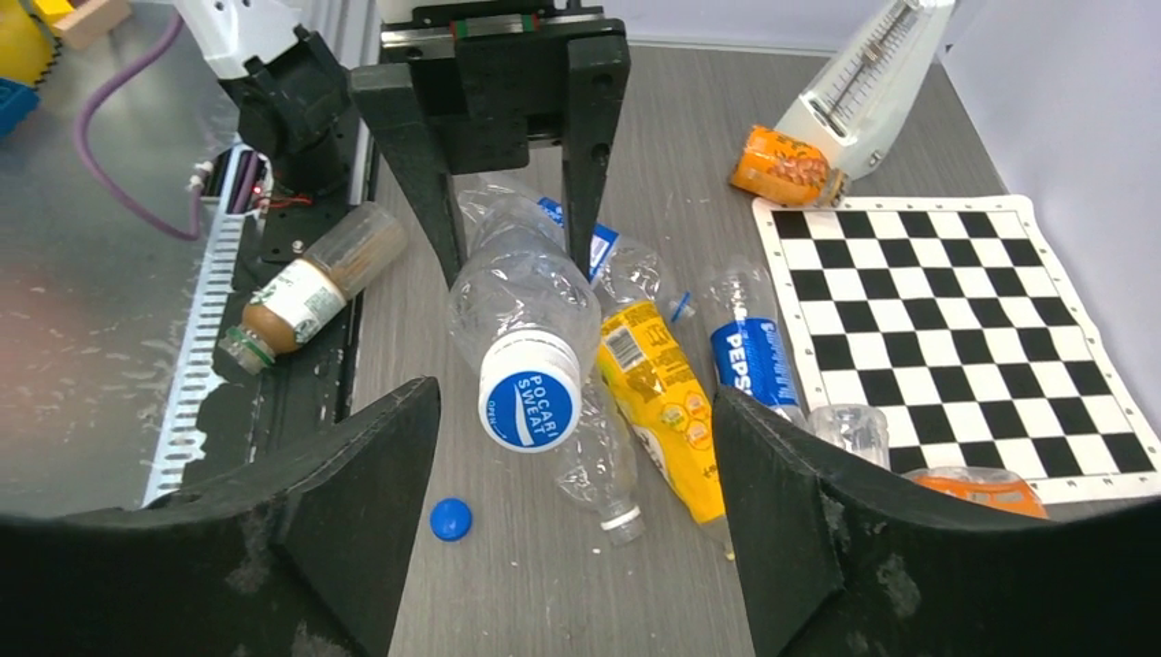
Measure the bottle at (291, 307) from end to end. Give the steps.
Physical size ≈ 16.6 cm
Opposite edges: (236, 357), (393, 217)
Size in the image = √((393 − 236)² + (357 − 217)²) = 210 px
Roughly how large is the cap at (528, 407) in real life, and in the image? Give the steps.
Physical size ≈ 3.6 cm
Opposite edges: (525, 452), (535, 329)
Size in the image = √((535 − 525)² + (452 − 329)²) = 123 px
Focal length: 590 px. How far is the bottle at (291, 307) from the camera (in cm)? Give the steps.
Depth = focal length × physical size / size in the image = 590 × 16.6 / 210 = 46.6 cm
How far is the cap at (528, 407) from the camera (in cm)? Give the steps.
Depth = focal length × physical size / size in the image = 590 × 3.6 / 123 = 17.3 cm
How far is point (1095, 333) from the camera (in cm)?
59.5
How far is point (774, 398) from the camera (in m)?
0.460
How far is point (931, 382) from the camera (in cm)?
54.7
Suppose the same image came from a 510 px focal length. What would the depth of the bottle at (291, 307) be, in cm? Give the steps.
Depth = focal length × physical size / size in the image = 510 × 16.6 / 210 = 40.3 cm
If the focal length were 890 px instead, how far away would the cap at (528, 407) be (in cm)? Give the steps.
Depth = focal length × physical size / size in the image = 890 × 3.6 / 123 = 26.0 cm
